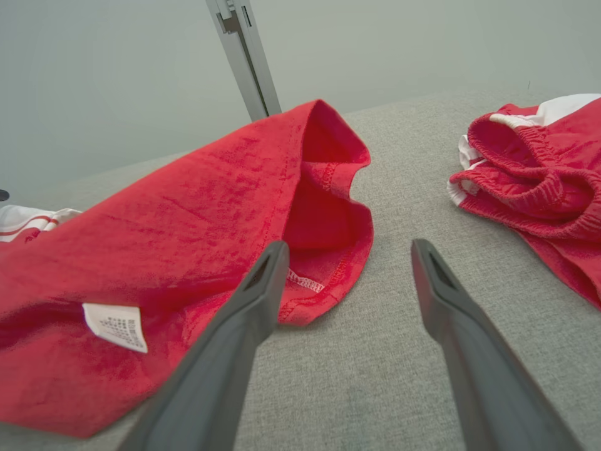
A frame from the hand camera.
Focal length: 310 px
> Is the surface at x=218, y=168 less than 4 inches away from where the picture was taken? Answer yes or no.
No
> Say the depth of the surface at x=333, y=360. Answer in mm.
~168 millimeters
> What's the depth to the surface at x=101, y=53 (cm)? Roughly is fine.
~65 centimeters
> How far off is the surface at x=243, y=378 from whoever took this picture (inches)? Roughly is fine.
~3 inches
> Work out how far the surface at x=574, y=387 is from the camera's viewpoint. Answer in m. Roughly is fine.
~0.13 meters
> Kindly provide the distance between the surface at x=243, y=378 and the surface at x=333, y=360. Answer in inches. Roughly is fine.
~4 inches
